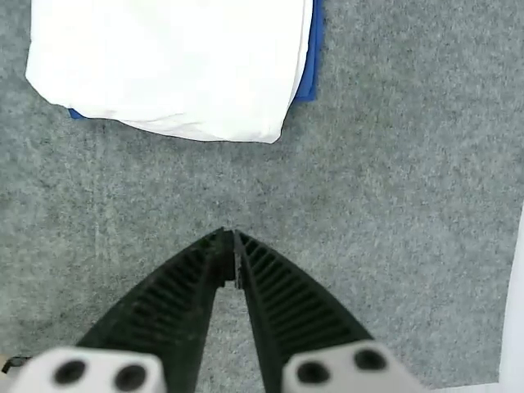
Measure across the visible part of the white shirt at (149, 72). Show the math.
Actual span ≈ 18.3 cm
Endpoints: (25, 72), (316, 72)
Span in pixels = 316 - 25 = 291 px
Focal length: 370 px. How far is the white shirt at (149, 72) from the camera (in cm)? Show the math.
Distance from the camera = focal length × actual span / span in pixels = 370 × 18.3 / 291 = 23.3 cm
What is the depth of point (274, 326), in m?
0.091
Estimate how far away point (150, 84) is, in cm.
21.4
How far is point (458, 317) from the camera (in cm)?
37.0
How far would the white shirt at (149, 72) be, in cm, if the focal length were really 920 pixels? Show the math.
Distance from the camera = focal length × actual span / span in pixels = 920 × 18.3 / 291 = 57.9 cm
